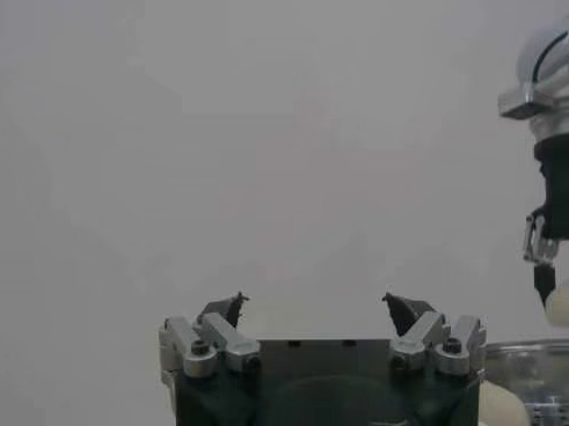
(1) How far off is point 176,149 from whoever took this picture (inches)? Format: JSON
Solution: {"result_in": 23.9}
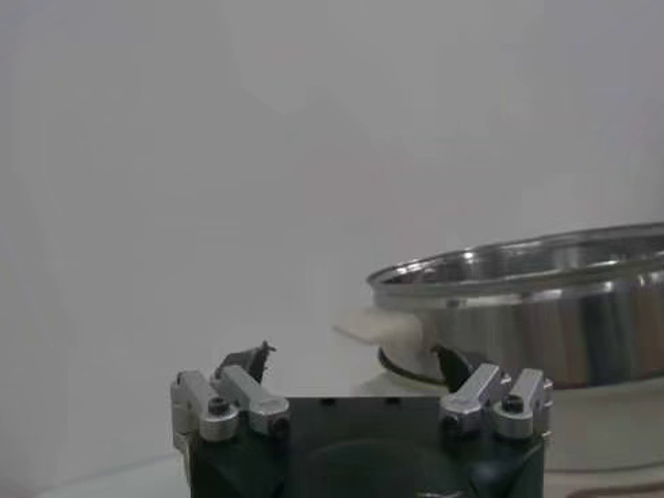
(2) How far off is point 575,175 from whoever took this picture (inches)? Format: JSON
Solution: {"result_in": 29.4}
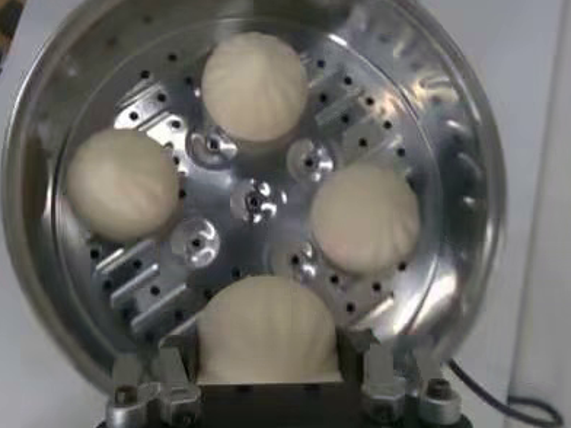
(3) How far off is point 174,415 from whoever took this picture (inches)? Format: JSON
Solution: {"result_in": 5.6}
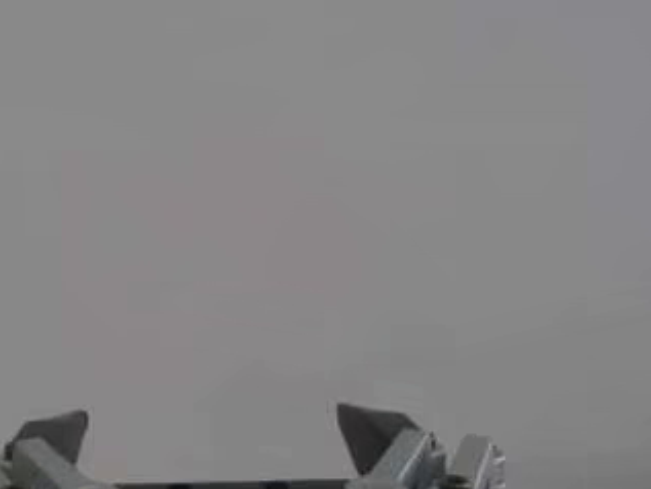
(4) How far off is point 206,58 from whoever took this picture (inches)? Format: JSON
Solution: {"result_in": 17.1}
